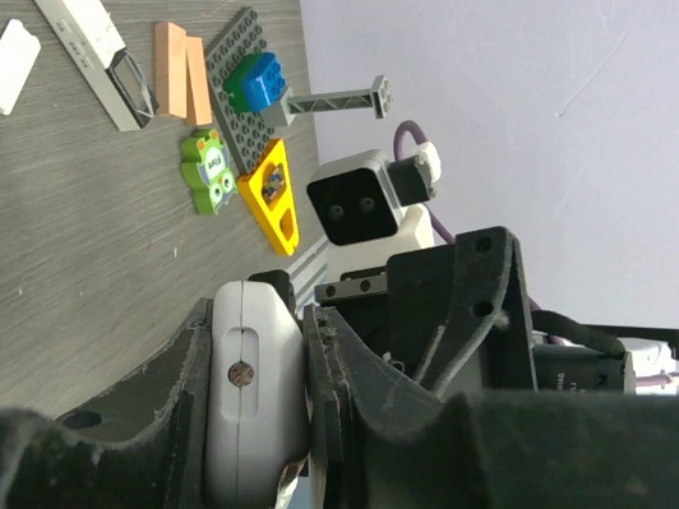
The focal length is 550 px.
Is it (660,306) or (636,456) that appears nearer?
(636,456)

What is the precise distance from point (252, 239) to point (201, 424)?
51.6 centimetres

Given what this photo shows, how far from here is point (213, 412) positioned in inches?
3.95

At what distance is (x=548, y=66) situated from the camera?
0.689 meters

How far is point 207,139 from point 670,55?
0.530 meters

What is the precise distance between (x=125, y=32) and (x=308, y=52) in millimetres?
393

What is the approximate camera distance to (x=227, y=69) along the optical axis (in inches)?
20.46

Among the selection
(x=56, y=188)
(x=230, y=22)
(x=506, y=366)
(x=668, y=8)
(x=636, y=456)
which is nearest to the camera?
(x=636, y=456)

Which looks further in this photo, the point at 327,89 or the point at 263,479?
the point at 327,89

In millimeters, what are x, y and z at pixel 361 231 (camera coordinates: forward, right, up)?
(290, 11, 12)

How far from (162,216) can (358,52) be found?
0.416m

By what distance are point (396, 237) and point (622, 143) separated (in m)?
0.533

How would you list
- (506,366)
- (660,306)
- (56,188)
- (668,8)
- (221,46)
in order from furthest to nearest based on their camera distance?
1. (660,306)
2. (668,8)
3. (221,46)
4. (56,188)
5. (506,366)

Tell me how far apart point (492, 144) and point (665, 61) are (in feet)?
0.668

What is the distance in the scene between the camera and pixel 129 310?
1.355ft

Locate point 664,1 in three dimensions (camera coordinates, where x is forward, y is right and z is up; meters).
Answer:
(0.634, 0.353, 0.277)

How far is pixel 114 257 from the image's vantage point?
396 mm

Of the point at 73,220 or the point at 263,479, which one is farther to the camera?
the point at 73,220

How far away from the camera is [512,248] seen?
234 millimetres

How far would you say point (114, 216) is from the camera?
1.295ft

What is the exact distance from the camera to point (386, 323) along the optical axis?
27.7cm

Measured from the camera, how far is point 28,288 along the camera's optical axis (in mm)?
325

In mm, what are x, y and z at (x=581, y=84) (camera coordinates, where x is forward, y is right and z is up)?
(687, 287, 204)
